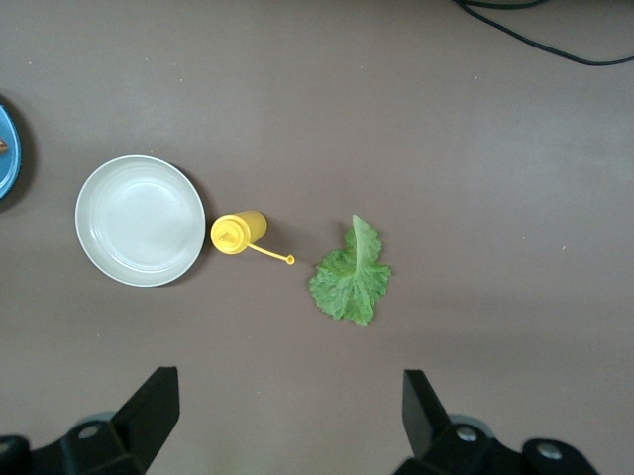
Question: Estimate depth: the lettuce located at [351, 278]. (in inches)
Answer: 22.7 inches

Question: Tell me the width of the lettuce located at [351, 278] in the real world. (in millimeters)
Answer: 108 millimeters

